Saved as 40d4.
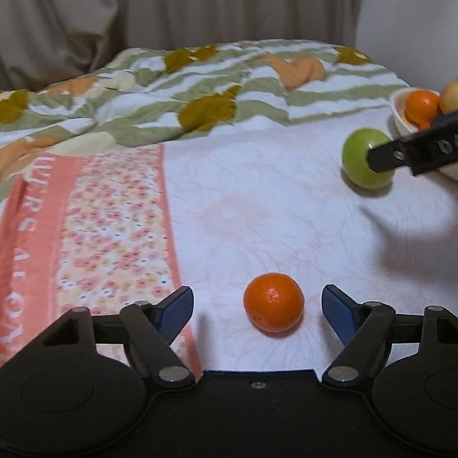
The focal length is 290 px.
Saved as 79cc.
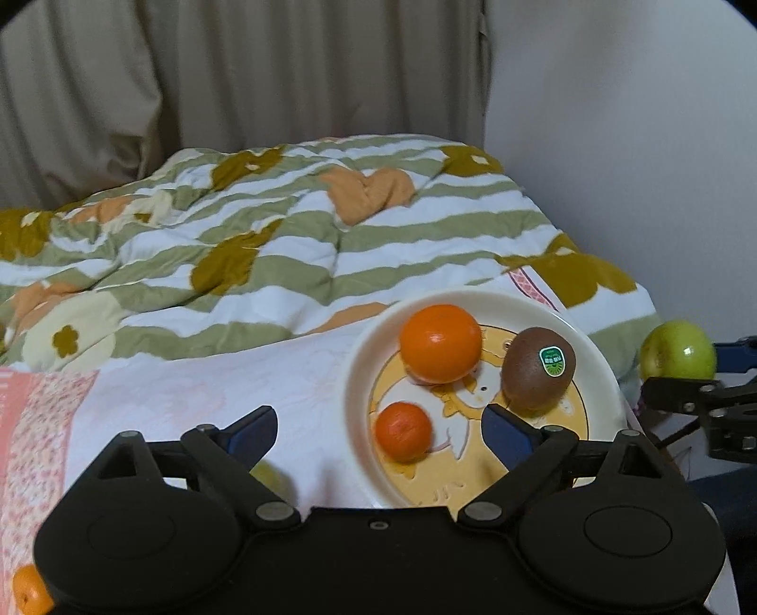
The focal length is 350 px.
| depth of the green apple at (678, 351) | 13.7 cm |
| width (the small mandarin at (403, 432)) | 3.5 cm |
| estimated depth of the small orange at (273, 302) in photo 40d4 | 15.8 cm |
